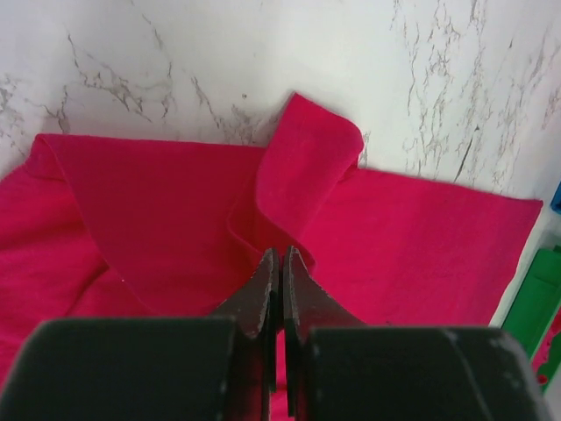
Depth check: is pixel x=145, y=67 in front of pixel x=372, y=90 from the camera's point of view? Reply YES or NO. YES.
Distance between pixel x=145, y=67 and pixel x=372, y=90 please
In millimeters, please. About 164 mm.
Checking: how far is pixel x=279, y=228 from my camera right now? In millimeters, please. About 221 mm.
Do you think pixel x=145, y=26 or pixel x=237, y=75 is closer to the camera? Pixel x=145, y=26.
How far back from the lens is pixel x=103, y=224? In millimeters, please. About 184 mm.
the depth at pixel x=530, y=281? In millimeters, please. About 587 mm.
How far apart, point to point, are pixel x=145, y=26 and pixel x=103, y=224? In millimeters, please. About 104 mm.
